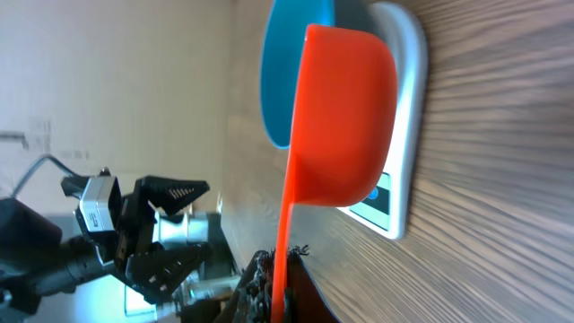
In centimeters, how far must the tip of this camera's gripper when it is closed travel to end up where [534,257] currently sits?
17.2

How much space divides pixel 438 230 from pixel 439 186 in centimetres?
3.6

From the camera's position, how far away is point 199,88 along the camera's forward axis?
968 mm

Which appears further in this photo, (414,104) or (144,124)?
(144,124)

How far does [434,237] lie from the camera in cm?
23.9

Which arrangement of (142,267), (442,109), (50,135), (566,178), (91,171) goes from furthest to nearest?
(91,171), (50,135), (142,267), (442,109), (566,178)

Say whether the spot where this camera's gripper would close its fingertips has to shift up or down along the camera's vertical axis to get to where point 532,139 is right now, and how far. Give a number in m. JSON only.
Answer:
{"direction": "up", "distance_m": 0.048}

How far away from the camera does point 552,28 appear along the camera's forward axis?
0.556ft

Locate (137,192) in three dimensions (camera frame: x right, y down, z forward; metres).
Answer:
(-0.176, 0.039, 0.347)

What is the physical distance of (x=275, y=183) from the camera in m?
0.580

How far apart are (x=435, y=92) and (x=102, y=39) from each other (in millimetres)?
917

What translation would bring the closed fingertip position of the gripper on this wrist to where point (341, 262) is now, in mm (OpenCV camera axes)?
(71, 92, 267)

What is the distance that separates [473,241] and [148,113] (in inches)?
36.71

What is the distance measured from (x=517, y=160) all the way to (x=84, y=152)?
101.1cm

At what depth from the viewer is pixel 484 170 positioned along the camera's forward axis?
8.00 inches

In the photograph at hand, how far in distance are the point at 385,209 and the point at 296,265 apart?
0.209 m

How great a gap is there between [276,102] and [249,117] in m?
0.435

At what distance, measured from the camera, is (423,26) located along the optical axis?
0.836ft

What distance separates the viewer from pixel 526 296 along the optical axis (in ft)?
0.583

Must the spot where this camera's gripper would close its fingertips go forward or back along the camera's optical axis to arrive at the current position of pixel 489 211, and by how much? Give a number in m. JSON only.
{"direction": "forward", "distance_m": 0.104}

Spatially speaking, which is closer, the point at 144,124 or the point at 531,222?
the point at 531,222

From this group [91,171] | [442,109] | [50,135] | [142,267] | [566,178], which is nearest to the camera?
[566,178]

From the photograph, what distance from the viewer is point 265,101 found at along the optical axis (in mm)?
345

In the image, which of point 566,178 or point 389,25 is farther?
point 389,25

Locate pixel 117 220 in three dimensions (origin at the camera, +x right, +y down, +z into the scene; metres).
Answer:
(-0.178, 0.064, 0.306)

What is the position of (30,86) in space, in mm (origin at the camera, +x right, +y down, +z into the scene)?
(-689, -199, 780)

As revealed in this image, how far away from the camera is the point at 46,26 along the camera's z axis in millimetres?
768
